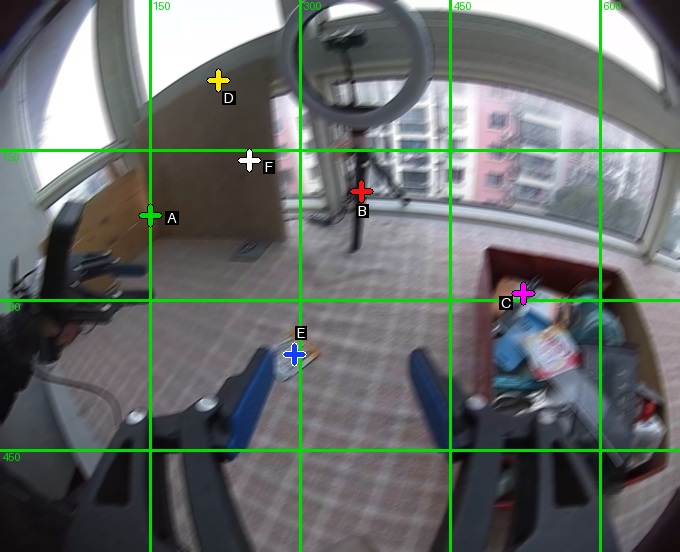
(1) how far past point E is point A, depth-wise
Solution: ~0.381m.
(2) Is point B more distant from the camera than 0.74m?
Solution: No.
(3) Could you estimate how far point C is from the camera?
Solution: ~0.255m.
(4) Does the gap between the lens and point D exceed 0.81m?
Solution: No.
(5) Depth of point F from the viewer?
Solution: ~0.484m.
